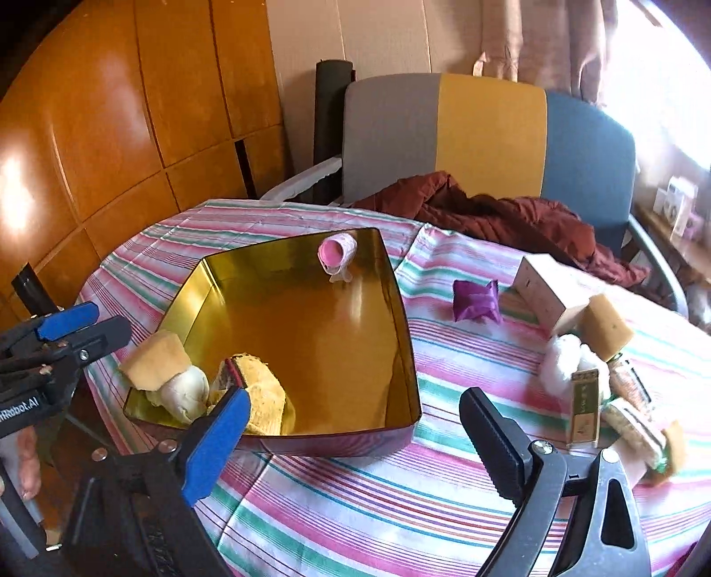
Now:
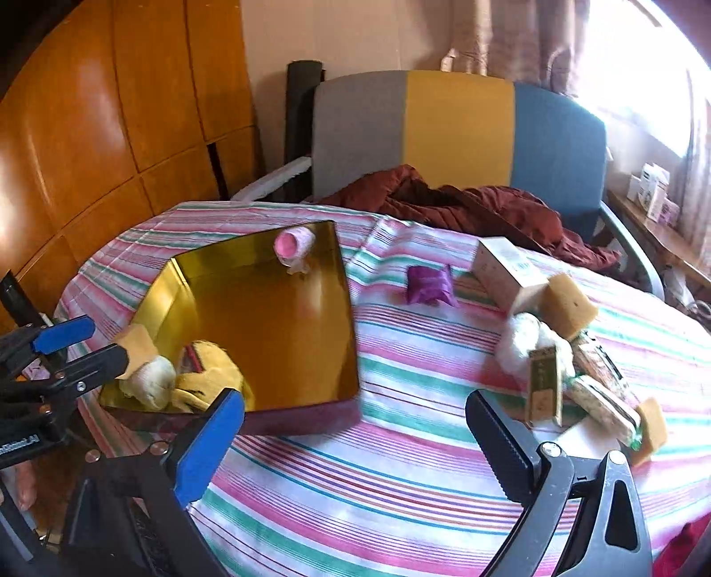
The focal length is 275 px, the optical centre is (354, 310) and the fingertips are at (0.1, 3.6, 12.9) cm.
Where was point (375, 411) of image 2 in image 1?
[424, 432]
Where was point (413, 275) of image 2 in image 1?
[460, 290]
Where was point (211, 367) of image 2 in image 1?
[253, 383]
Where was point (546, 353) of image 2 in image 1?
[588, 377]
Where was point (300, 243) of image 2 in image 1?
[345, 251]
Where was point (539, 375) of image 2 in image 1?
[582, 399]
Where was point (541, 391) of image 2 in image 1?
[583, 415]
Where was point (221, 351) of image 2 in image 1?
[264, 366]
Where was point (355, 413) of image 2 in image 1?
[409, 437]
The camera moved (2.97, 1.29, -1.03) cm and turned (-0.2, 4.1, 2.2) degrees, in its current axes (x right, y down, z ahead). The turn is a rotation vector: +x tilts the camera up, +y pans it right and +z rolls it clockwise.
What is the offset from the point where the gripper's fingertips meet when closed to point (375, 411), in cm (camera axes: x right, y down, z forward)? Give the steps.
Same point in image 1: (424, 432)
Lens distortion: too large to triangulate
Estimated depth ≈ 22.4 cm
Right of the camera ≈ 1.9 cm
Down from the camera ≈ 8.7 cm
From the fingertips = (right, down, depth) - fingertips = (1.9, 8.7, 22.4) - (0.1, 3.6, 12.9) = (1.8, 5.1, 9.5) cm
Would closing now pinch that exact spot? no
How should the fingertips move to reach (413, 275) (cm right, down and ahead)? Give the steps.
Same point in image 1: (460, 290)
Lens distortion: too large to triangulate
Estimated depth ≈ 31.0 cm
Right of the camera ≈ 6.9 cm
Down from the camera ≈ -4.1 cm
From the fingertips = (right, down, depth) - fingertips = (6.9, -4.1, 31.0) - (0.1, 3.6, 12.9) = (6.8, -7.7, 18.1) cm
Would closing now pinch that exact spot? no
